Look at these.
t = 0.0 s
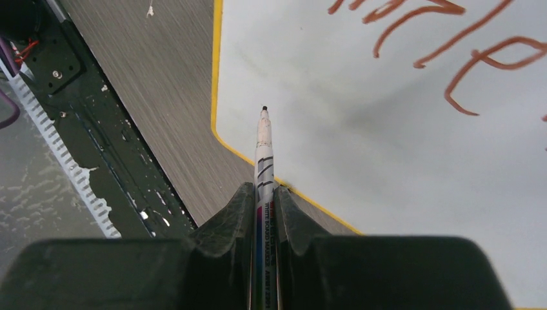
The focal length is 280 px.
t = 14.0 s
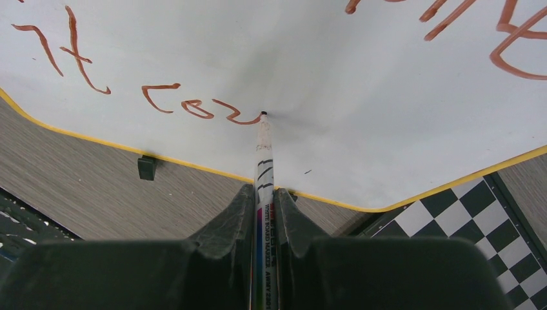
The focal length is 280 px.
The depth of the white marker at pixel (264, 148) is 0.152 m.
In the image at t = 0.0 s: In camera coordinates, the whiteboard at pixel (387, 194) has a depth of 0.238 m.
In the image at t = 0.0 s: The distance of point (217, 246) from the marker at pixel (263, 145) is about 0.083 m.
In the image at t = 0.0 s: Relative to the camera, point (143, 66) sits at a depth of 0.356 m.
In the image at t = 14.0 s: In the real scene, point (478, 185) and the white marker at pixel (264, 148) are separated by 0.297 m, point to point.
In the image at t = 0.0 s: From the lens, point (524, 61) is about 0.121 m away.
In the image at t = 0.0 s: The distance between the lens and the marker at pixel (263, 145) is 0.149 m.
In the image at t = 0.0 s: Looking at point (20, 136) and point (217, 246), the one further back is point (20, 136).
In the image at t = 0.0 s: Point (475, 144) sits 0.162 m from the camera.
